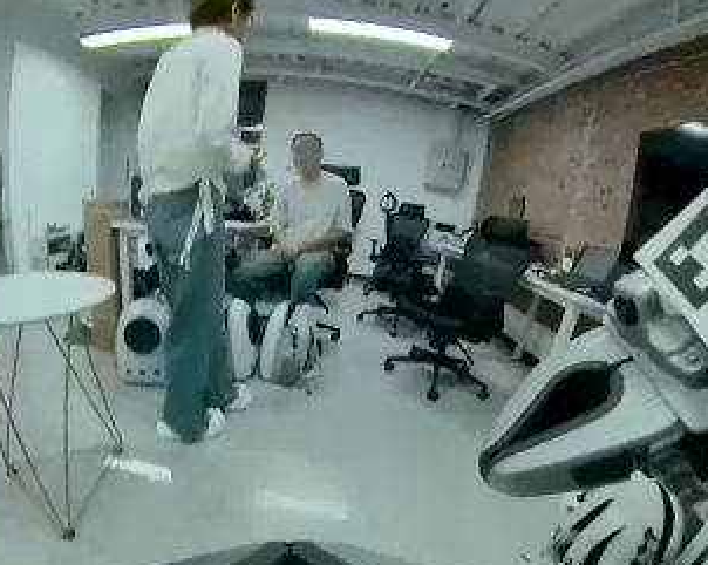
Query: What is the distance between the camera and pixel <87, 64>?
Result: Approximately 3.21m.
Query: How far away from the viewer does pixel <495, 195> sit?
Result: Estimated at 4.33m.
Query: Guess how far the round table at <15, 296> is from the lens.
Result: Depth: 0.65m.
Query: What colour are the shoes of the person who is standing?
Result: White
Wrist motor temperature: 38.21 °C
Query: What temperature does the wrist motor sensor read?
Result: The wrist motor temperature reads 38.21 °C.
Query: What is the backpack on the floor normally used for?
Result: It is used for carrying belongings on your back.
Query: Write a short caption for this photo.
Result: Two people in an office with robot parts nearby
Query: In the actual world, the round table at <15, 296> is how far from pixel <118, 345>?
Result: 0.89m or so.
